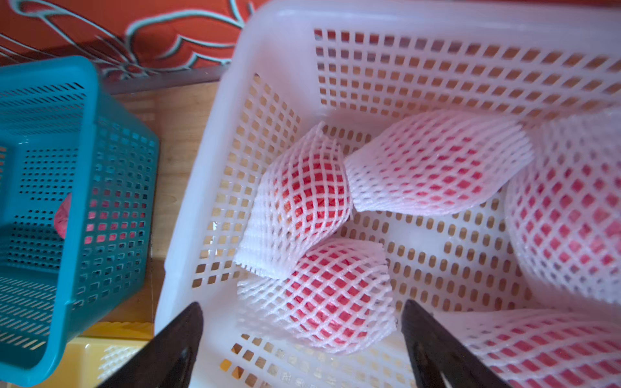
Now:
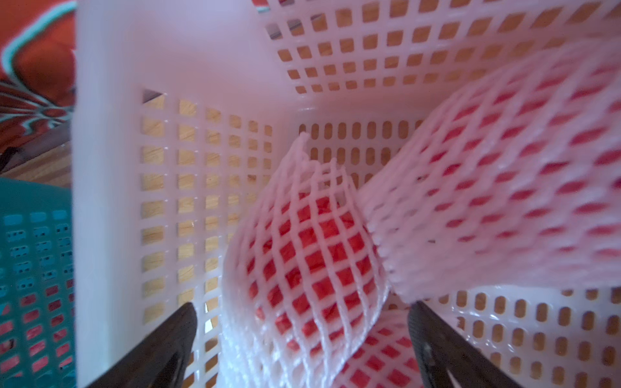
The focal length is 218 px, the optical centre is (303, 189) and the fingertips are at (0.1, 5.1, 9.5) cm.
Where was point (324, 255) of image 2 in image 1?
[323, 175]
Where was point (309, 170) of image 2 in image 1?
[322, 139]
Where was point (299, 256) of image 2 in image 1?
[311, 172]
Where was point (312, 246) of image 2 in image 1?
[318, 170]
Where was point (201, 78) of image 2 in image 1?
[277, 77]
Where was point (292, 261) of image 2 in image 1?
[307, 173]
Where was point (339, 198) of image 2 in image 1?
[334, 156]
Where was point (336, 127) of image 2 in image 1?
[330, 129]
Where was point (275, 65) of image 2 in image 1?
[314, 82]
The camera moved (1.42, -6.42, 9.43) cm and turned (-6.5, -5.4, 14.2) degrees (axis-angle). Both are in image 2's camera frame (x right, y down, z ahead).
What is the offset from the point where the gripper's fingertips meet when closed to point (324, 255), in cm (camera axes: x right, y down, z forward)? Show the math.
Same point in image 1: (323, 175)
Lens distortion: small
Corrected for the turn = (323, 175) rotated by (6.5, 5.4, -14.2) degrees = (337, 143)
Disparity in y = 143 - 255 = -112 px
Pixels from centre = 143 - 189 = -46 px
Depth = (focal length * move down - pixels from centre * move ahead) / disparity = (218 * (-6.42) - (-46) * 9.43) / (-112) = (-1399.56 - (-433.78)) / (-112) = -965.78 / (-112) = 8.6 cm
Right of the camera: about 0.8 cm
Down from the camera: about 2.4 cm
From the fingertips = (right, down, depth) - fingertips = (0.8, 2.4, 8.6) - (0.1, 5.1, 9.5) = (0.7, -2.7, -0.9) cm
Between the fingers? no
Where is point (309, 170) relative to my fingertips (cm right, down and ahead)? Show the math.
Same point in image 1: (322, 139)
Lens distortion: small, but non-square pixels can throw off triangulation
Depth by eye: about 10.1 cm
Right of the camera = (x - centre x) * depth / focal length = (309 - 303) * 10.1 / 218 = 0.3 cm
Down from the camera = (y - centre y) * depth / focal length = (170 - 189) * 10.1 / 218 = -0.9 cm
From the fingertips = (right, down, depth) - fingertips = (0.3, -0.9, 10.1) - (0.1, 5.1, 9.5) = (0.2, -6.0, 0.6) cm
Between the fingers? no
